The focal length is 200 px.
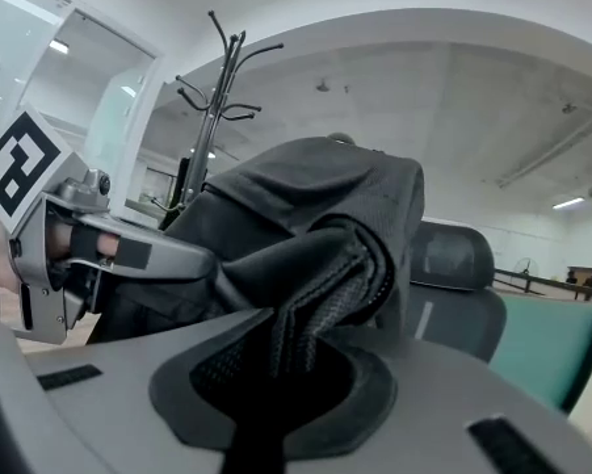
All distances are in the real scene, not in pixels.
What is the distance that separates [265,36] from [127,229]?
4.573ft

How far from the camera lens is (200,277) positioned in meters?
0.130

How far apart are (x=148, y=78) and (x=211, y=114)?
1.519 m

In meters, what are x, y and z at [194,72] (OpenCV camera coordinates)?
(-0.795, -1.303, 1.150)

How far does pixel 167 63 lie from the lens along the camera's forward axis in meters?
1.186

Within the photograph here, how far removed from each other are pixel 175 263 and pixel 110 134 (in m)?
2.111

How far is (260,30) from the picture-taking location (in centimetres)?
85.2

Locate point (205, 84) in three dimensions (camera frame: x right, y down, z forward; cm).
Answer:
(-76.3, -129.6, 130.1)

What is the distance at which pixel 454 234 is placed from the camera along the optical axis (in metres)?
0.445

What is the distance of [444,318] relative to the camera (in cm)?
41.1

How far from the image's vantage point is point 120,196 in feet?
4.133

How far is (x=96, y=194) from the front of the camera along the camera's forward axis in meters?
0.110

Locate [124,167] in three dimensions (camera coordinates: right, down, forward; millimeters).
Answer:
(-1407, -541, 1223)

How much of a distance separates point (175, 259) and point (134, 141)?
6.107 feet

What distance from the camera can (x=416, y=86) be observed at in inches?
87.73

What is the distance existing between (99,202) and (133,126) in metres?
1.810

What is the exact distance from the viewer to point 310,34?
778mm

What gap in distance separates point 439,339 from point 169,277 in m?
0.551
